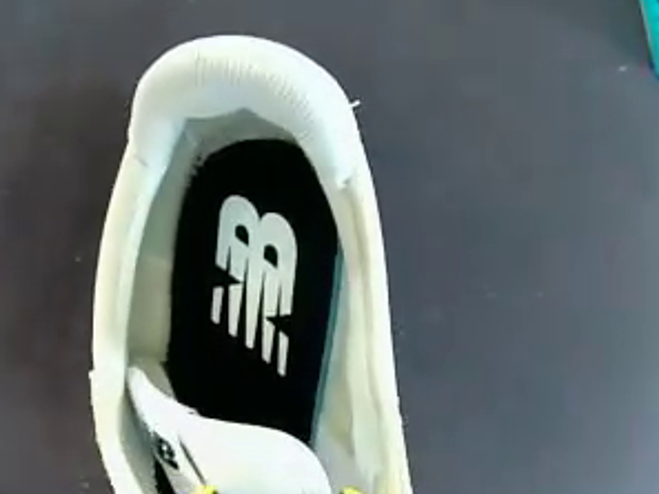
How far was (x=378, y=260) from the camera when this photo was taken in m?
0.11

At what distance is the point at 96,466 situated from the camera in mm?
185

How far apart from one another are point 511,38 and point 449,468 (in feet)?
0.73

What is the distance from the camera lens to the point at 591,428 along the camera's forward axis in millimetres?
226

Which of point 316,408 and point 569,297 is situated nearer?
point 316,408

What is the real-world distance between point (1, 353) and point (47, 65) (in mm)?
141

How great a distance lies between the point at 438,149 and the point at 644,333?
167mm

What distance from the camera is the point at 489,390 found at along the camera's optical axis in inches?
8.44

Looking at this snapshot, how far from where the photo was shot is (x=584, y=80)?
0.735ft

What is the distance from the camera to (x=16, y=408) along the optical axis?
7.03 inches

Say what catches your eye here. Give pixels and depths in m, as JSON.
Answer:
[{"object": "black insole", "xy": [251, 282], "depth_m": 0.157}]

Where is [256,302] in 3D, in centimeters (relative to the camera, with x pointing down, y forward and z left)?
(1.9, 15.7, 2.5)

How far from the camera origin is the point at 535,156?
0.715ft

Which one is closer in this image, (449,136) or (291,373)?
(291,373)

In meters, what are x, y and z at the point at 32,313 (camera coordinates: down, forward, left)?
(0.026, 0.181, 0.135)

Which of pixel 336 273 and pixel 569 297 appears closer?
pixel 336 273

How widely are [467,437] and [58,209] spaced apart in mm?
223

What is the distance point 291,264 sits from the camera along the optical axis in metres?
0.15
